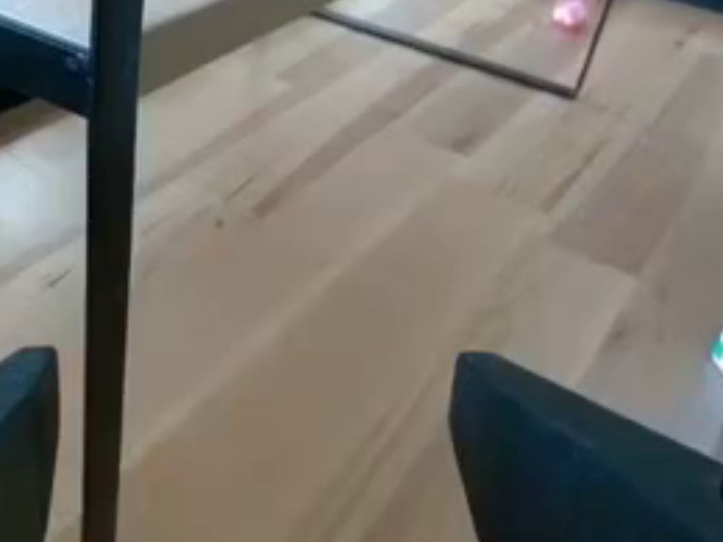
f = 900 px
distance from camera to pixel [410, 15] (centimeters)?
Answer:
Somewhere near 57.7 cm.
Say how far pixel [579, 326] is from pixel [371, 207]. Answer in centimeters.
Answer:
Close to 9.6 cm.
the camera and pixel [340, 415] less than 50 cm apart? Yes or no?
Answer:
yes
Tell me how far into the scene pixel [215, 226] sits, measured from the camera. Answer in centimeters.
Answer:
About 35.3 cm.
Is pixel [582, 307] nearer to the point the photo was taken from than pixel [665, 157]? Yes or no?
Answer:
yes
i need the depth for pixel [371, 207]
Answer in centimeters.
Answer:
38.4 cm from the camera.
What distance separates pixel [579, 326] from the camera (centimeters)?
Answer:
That's 34.3 cm.
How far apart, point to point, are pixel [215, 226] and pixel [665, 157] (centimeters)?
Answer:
They're about 23.6 cm apart.
